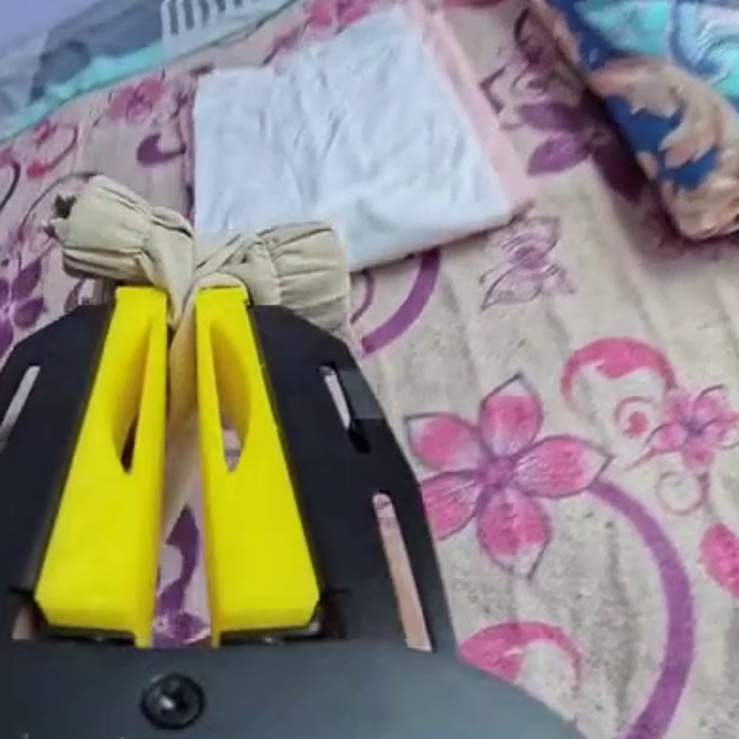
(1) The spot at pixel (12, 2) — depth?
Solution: About 84 centimetres from the camera.
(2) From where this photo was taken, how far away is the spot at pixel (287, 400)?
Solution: Estimated at 9 centimetres.
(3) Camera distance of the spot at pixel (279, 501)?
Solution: Roughly 8 centimetres.
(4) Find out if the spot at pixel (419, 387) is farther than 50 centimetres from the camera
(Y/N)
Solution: N
